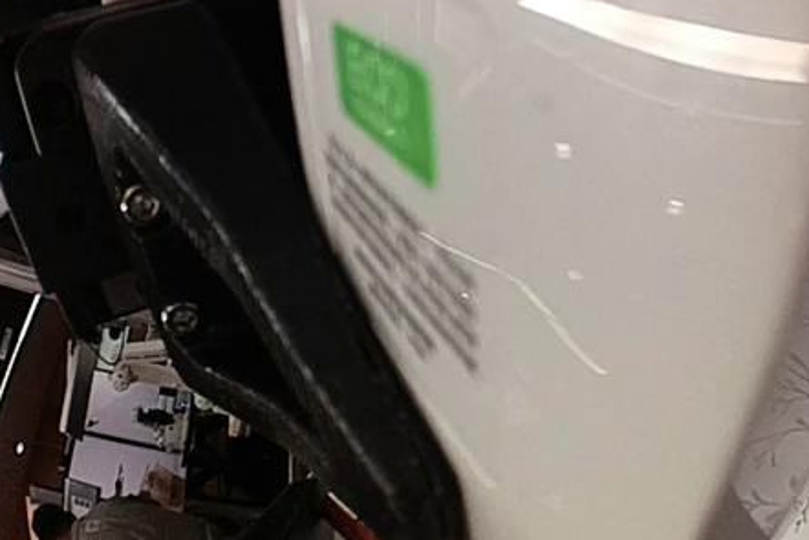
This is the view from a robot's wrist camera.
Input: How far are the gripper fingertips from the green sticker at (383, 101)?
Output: 8.0 centimeters, roughly.
